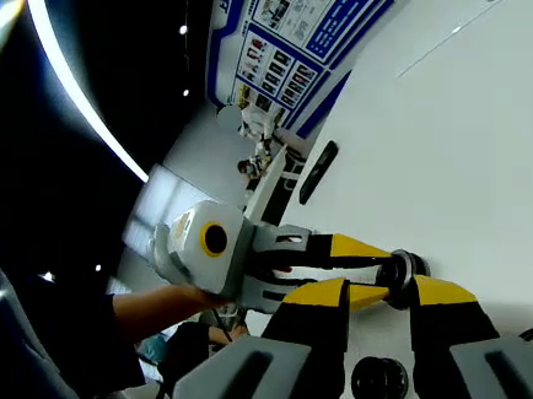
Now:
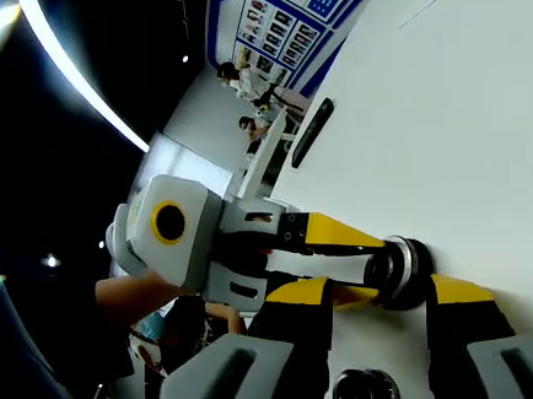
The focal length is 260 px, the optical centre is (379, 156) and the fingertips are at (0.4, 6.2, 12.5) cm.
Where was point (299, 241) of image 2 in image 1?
[324, 255]
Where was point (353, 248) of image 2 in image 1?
[368, 259]
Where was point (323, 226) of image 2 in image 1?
[344, 243]
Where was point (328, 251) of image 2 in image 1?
[347, 263]
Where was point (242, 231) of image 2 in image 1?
[274, 250]
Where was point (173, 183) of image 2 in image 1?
[216, 207]
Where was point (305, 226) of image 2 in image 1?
[329, 244]
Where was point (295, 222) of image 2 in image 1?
[321, 242]
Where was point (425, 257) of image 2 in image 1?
[421, 265]
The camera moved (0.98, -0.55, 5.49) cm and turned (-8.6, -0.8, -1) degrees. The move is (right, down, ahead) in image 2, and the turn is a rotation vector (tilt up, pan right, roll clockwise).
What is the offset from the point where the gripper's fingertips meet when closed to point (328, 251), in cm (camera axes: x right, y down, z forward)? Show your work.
Match in image 1: (347, 263)
Lens distortion: small
Corrected for the turn = (347, 263) rotated by (8.6, 0.8, 1) degrees = (351, 219)
Shift in y = 219 - 251 = -32 px
Pixels from centre = 219 - 156 = 63 px
Depth = (focal length * move down - pixels from centre * move ahead) / shift = (260 * (-0.55) - 63 * 5.49) / (-32) = (-143 - 345.87) / (-32) = -488.87 / (-32) = 15.3 cm
Right of the camera ≈ -3.2 cm
Down from the camera ≈ 5.9 cm
Offset = (right, down, depth) - fingertips = (-3.2, 5.9, 15.3) - (0.4, 6.2, 12.5) = (-3.6, -0.3, 2.8) cm
Between the fingers? no
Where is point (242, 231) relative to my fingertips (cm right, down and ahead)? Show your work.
Match in image 1: (274, 250)
Lens distortion: too large to triangulate
Depth ≈ 15.2 cm
Right of the camera ≈ -9.2 cm
Down from the camera ≈ 5.0 cm
Offset = (right, down, depth) - fingertips = (-9.2, 5.0, 15.2) - (0.4, 6.2, 12.5) = (-9.6, -1.2, 2.7) cm
Between the fingers? no
